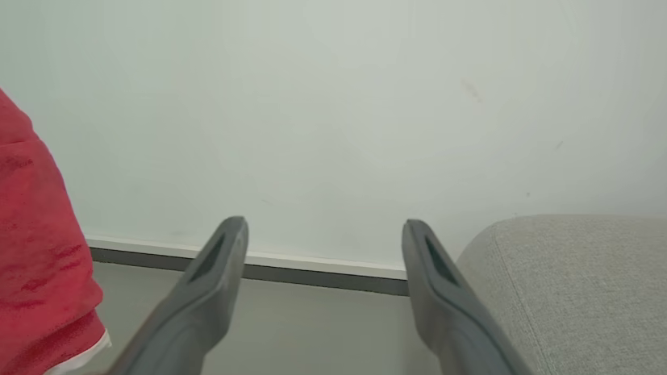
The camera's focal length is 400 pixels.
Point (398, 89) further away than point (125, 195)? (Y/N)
N
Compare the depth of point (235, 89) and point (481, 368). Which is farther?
point (235, 89)
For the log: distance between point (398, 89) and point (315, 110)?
0.143 m
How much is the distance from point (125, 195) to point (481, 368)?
0.887 m
